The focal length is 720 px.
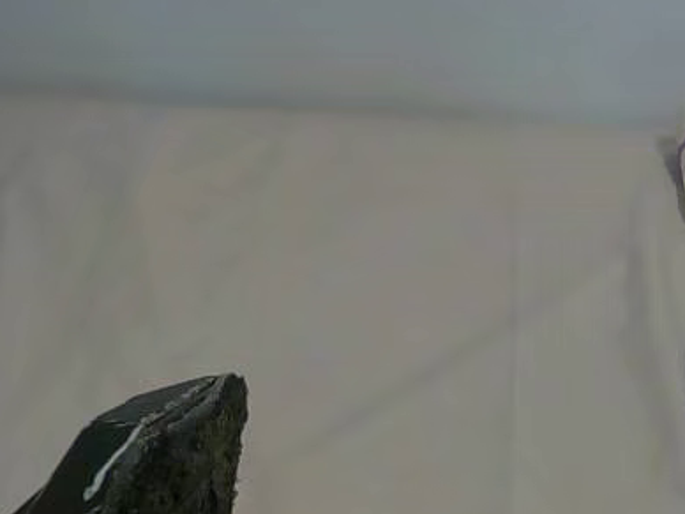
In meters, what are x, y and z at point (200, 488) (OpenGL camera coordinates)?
(-0.017, -0.029, -0.088)

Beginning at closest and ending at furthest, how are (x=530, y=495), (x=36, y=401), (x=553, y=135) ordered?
1. (x=530, y=495)
2. (x=36, y=401)
3. (x=553, y=135)

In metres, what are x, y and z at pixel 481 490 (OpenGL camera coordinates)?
(0.093, -0.157, -0.469)

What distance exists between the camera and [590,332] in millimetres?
575

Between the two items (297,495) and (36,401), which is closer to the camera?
(297,495)

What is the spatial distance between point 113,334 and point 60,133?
0.362m

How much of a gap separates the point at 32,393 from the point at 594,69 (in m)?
0.674

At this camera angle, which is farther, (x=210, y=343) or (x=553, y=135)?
(x=553, y=135)

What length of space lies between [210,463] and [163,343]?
1.732 feet

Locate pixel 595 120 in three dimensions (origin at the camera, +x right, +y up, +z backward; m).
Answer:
(0.304, 0.163, -0.861)

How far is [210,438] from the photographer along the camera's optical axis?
9.3 cm

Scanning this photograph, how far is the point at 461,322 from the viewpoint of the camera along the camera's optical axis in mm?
599

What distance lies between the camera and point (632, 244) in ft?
2.158

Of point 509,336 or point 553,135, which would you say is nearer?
point 509,336

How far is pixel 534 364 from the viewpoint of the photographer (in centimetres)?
55.3

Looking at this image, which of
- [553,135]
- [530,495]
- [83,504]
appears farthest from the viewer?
[553,135]

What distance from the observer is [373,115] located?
88.0 cm

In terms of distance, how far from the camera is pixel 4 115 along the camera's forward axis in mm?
919

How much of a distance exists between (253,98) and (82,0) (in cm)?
22.0

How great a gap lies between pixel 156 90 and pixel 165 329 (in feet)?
1.404

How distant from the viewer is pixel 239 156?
0.831 metres

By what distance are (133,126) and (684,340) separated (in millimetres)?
650

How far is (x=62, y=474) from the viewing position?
72 millimetres
